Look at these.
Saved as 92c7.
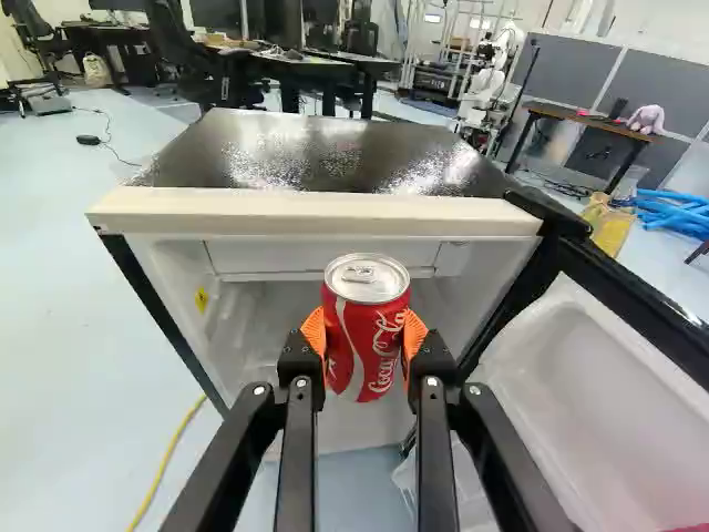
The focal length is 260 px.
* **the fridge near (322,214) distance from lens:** 24.4cm.
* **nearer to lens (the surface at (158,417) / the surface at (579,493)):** The surface at (579,493).
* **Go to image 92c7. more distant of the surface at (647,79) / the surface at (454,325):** The surface at (647,79).
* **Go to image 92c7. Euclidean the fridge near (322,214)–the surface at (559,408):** 33.4cm.
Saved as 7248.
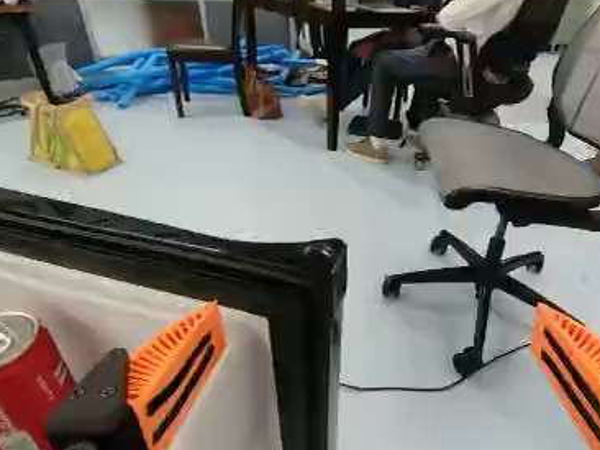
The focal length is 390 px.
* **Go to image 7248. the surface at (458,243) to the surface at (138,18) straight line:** 317.9cm.
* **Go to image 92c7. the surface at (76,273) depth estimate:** 116.0cm.
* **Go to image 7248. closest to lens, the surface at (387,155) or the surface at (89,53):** The surface at (387,155).
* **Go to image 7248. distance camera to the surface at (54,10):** 308.0cm.
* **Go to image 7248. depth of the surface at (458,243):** 138.4cm.
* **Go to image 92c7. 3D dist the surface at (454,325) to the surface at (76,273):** 162.8cm.
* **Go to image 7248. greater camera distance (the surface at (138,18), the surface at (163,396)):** The surface at (138,18).
